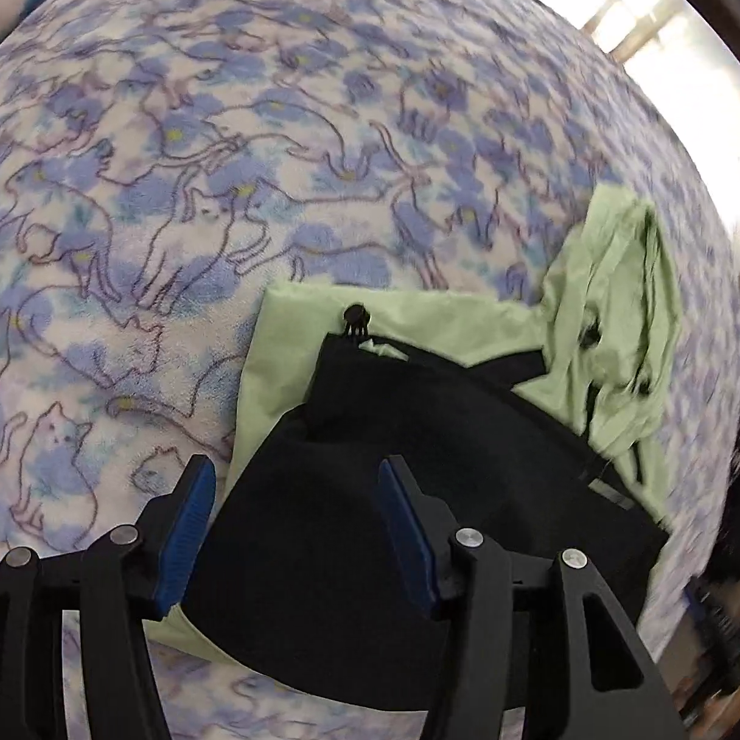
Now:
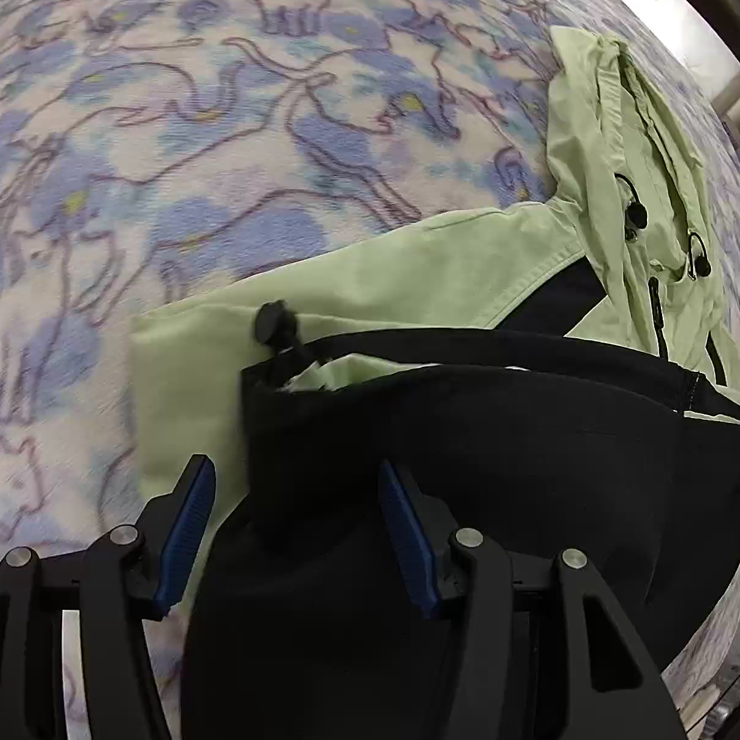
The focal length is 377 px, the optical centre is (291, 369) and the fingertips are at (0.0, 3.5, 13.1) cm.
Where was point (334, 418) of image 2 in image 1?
[368, 370]
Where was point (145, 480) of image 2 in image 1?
[246, 374]
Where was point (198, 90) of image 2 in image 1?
[345, 154]
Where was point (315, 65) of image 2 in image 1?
[421, 167]
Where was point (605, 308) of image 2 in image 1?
[544, 382]
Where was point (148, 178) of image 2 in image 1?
[298, 199]
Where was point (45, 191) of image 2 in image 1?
[224, 172]
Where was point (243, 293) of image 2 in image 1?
[340, 293]
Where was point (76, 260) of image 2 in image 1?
[236, 229]
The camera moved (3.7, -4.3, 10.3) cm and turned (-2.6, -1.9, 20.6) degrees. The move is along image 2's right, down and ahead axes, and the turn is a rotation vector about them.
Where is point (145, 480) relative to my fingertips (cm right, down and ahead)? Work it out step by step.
Match in image 1: (246, 374)
Lens distortion: too large to triangulate
Estimated depth ~ 14.6 cm
Right of the camera ~ -6.2 cm
Down from the camera ~ 4.7 cm
From the fingertips = (right, down, depth) - fingertips = (-6.2, 4.7, 14.6) - (0.0, 3.5, 13.1) = (-6.2, 1.2, 1.5) cm
Is that point where the fingertips would close? no
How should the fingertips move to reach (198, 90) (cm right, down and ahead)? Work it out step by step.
Match in image 1: (345, 154)
Lens distortion: too large to triangulate
Estimated depth ~ 16.1 cm
Right of the camera ~ -5.1 cm
Down from the camera ~ -15.4 cm
From the fingertips = (right, down, depth) - fingertips = (-5.1, -15.4, 16.1) - (0.0, 3.5, 13.1) = (-5.1, -18.9, 3.0) cm
Is that point where the fingertips would close? no
